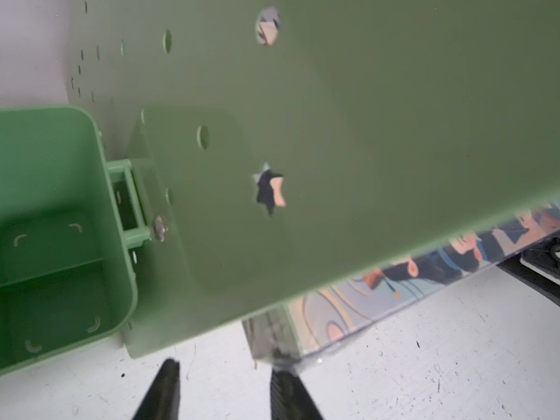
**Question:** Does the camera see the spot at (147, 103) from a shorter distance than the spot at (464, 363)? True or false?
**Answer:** True.

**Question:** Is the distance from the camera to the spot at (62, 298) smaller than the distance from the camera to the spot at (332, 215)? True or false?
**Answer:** False.

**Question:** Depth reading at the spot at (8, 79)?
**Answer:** 20.4 centimetres.

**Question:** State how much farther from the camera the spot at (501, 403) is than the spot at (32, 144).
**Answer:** 23.9 centimetres.

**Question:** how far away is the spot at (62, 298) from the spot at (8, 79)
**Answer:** 16.9 centimetres.

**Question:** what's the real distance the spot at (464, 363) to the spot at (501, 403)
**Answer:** 4.9 centimetres.

